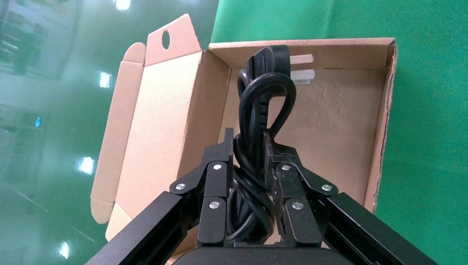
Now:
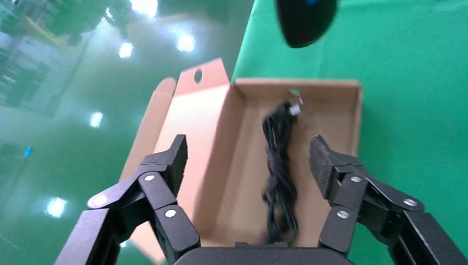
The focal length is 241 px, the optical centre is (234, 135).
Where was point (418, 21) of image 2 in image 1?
out of view
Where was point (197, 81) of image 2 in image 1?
[166, 46]
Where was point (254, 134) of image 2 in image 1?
hidden
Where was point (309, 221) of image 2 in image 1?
hidden
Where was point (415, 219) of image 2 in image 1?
on the gripper
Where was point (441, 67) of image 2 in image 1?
out of view
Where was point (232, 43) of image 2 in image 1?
out of view
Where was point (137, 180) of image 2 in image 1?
on the gripper
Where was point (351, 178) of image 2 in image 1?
on the gripper
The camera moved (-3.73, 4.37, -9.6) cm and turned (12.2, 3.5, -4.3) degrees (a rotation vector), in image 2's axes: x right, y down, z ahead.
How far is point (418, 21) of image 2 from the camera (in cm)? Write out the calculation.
In image 1: out of view, so can't triangulate
Estimated depth ≈ 33.6 cm
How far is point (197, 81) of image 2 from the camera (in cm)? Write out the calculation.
In image 1: (166, 46)
Lens distortion: small
Corrected for the turn = (166, 46) rotated by (-12.2, -3.5, 4.3) degrees = (159, 95)
Parallax in x = 159 - 197 = -38 px
Pixels from centre = 159 - 234 = -75 px
Depth = (focal length · move right - pixels from centre · move ahead) / parallax = (241 · (-3.73) - (-75) · (-9.6)) / (-38) = (-898.93 - 720) / (-38) = -1618.93 / (-38) = 42.6 cm
